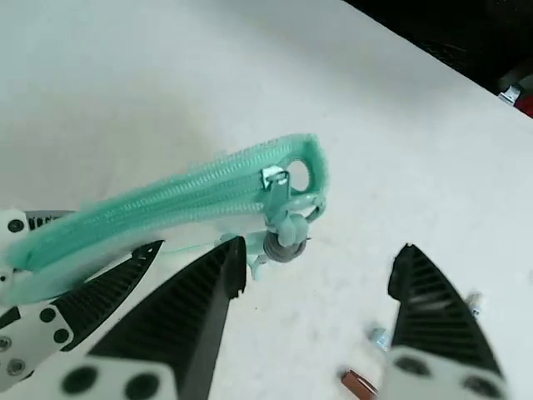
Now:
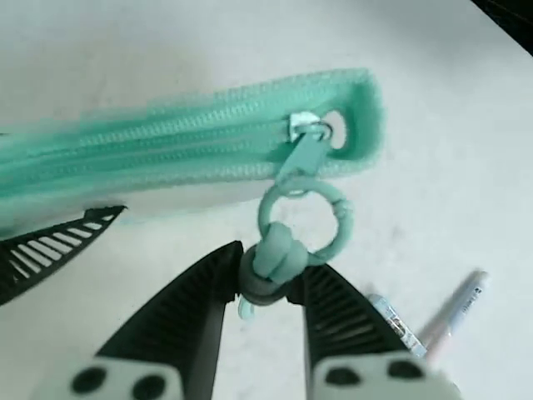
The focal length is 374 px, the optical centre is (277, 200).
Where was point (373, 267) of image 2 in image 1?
[373, 301]
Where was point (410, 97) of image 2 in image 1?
[385, 143]
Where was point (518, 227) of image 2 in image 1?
[504, 247]
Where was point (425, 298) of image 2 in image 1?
hidden
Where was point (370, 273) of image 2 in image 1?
[371, 307]
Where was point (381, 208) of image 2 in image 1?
[373, 245]
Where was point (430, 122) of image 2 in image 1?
[406, 162]
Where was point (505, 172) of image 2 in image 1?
[483, 199]
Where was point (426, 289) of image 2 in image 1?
hidden
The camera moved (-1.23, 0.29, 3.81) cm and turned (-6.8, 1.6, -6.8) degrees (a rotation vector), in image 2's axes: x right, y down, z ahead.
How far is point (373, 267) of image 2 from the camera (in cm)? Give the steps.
Same point in image 1: (373, 301)
Lens distortion: small
Without the rotation = (373, 301) rotated by (6.8, -1.6, 6.8) degrees = (350, 264)
Parallax in x = 350 - 373 = -23 px
Pixels from centre = 350 - 277 = 73 px
Depth = (focal length * move right - pixels from centre * move ahead) / parallax = (374 * (-1.23) - 73 * 3.81) / (-23) = (-460.02 - 278.13) / (-23) = -738.15 / (-23) = 32.1 cm
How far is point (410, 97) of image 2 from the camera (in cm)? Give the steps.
Same point in image 1: (385, 143)
Lens distortion: small
Without the rotation = (385, 143) rotated by (6.8, -1.6, 6.8) degrees = (385, 110)
Parallax in x = 385 - 410 = -25 px
Pixels from centre = 385 - 277 = 108 px
Depth = (focal length * move right - pixels from centre * move ahead) / parallax = (374 * (-1.23) - 108 * 3.81) / (-25) = (-460.02 - 411.48) / (-25) = -871.5 / (-25) = 34.9 cm
